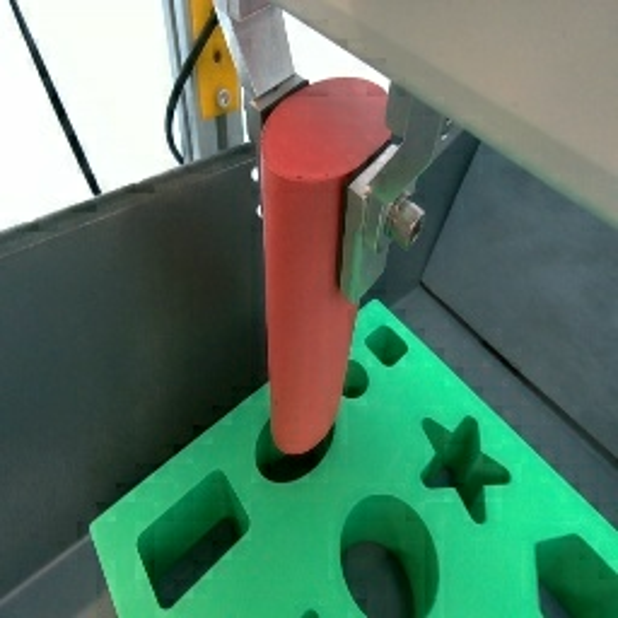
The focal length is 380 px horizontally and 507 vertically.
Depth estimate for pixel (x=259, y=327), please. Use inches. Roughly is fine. I'd say 11 inches.
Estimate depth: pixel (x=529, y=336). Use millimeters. 336 millimeters.
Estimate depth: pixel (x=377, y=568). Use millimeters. 242 millimeters, roughly.
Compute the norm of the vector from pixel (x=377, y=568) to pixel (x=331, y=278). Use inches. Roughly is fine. approx 7 inches
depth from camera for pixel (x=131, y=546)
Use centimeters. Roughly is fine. Around 19 centimeters.
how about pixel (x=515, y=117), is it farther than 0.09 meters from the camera no
